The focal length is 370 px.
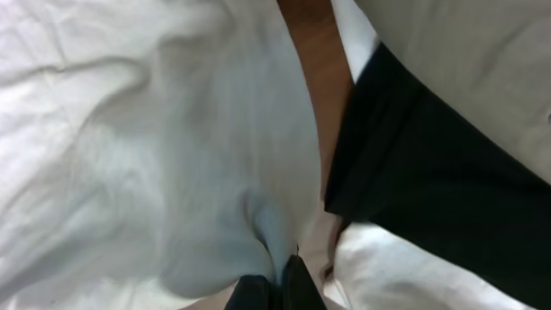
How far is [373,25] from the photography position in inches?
7.50

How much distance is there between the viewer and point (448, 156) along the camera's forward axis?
0.639 ft

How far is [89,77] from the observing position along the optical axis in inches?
8.81

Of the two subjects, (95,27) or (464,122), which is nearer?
(464,122)

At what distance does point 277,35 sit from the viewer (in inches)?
7.78

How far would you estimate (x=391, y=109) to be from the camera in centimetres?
19.9

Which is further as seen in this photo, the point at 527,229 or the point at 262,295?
the point at 527,229

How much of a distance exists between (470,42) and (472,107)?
0.033 metres

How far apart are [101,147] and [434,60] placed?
0.200 meters

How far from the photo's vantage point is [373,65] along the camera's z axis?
204 millimetres

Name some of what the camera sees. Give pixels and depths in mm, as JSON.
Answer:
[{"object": "black cloth", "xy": [451, 186], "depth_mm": 197}]

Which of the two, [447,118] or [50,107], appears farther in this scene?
[50,107]

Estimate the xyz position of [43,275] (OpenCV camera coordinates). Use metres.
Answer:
(-0.159, 0.083, 0.250)

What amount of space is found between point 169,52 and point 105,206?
10.9 cm

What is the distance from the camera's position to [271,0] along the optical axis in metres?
0.198

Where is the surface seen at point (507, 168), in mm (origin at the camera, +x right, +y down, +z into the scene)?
(124, 7, 193)

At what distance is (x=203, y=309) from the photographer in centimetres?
25.7

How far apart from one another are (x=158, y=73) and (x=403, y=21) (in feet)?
0.456
